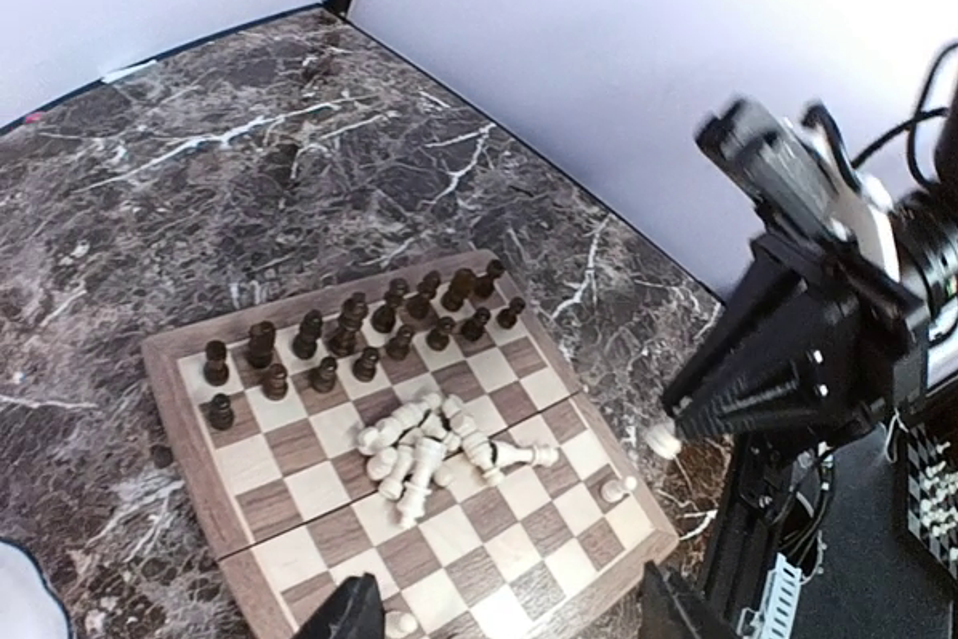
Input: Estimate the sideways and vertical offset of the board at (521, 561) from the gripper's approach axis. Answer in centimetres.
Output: right 1.1 centimetres and down 18.8 centimetres
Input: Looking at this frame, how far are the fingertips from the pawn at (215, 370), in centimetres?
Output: 26.2 centimetres
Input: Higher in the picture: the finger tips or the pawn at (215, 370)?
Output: the pawn at (215, 370)
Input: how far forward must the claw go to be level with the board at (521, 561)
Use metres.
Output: 0.167 metres
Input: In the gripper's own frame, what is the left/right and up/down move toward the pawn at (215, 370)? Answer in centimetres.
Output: left 16.9 centimetres and down 6.5 centimetres
